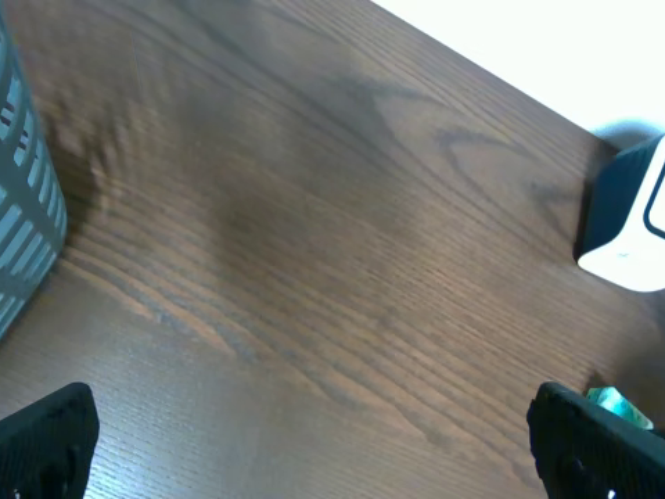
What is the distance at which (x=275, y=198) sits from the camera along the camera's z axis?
0.359 meters

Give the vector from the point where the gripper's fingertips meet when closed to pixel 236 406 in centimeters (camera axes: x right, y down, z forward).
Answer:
(-6.2, 7.7, 21.8)

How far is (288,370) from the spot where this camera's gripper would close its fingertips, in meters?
0.243

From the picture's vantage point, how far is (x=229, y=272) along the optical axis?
334mm

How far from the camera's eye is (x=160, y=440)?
11.55 inches

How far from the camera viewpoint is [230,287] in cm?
33.2

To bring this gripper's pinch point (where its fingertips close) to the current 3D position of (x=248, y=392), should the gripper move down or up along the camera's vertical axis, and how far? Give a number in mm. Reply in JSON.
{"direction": "down", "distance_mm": 68}

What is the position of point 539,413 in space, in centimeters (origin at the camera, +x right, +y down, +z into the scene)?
(4.1, 3.2, 9.0)

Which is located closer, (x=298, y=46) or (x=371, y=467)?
(x=371, y=467)

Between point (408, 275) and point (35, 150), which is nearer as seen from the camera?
point (35, 150)

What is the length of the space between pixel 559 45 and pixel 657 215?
6.75 inches

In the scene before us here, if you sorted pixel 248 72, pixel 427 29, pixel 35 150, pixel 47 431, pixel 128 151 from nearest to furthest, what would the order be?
pixel 47 431 → pixel 35 150 → pixel 128 151 → pixel 248 72 → pixel 427 29

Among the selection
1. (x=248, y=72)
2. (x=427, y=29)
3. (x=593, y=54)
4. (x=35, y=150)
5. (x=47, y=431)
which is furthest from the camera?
(x=427, y=29)

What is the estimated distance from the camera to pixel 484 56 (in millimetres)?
449

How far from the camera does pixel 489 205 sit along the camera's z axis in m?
0.422

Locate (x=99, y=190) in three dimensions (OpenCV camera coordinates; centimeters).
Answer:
(-17.0, -4.3, 31.9)

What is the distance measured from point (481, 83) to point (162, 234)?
1.110 feet

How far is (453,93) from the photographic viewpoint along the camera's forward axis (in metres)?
0.440

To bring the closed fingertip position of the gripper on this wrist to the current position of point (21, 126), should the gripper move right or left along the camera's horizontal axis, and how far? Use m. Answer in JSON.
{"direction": "left", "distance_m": 0.140}

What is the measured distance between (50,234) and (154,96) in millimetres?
140

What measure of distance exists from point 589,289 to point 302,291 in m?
0.279

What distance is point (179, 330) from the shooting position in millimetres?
313

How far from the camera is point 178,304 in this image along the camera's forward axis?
31.7 cm

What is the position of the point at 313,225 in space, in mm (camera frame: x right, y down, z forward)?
(-16, -20, 363)

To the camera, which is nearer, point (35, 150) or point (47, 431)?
point (47, 431)

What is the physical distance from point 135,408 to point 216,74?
10.46 inches

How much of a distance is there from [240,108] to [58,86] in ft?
0.449
